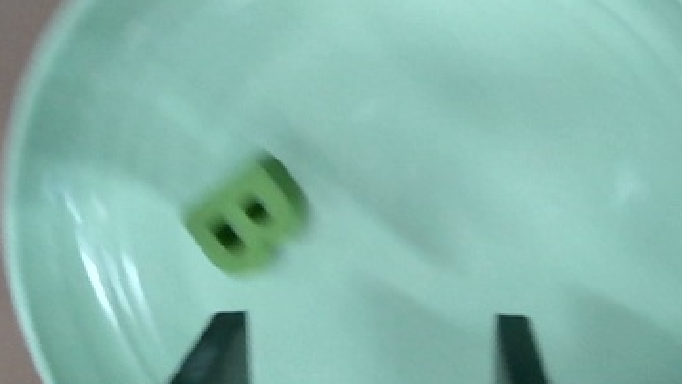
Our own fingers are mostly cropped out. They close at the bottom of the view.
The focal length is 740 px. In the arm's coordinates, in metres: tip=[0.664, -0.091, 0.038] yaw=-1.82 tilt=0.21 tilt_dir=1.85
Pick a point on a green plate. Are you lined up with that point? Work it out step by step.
Green plate: at (562, 128)
Spot straight below the gripper: (401, 301)
Offset right in the picture ≈ 0.042 m
Offset up in the picture ≈ 0.050 m
Picture right, in the arm's axes = (cos(yaw), sin(yaw)) = (cos(-1.82), sin(-1.82)) = (-0.247, -0.969)
Picture up, in the arm's axes = (-sin(yaw), cos(yaw)) = (0.969, -0.247)
Move = offset right * picture right + offset up * picture up = 0.042 * (-0.247, -0.969) + 0.050 * (0.969, -0.247) = (0.038, -0.053) m
New position = tip + move = (0.664, -0.091) + (0.038, -0.053) = (0.702, -0.144) m
Distance to move = sqrt(0.038^2 + (-0.053)^2) = 0.065 m
Lined up (within 0.02 m)? 0.065 >= 0.02, so no
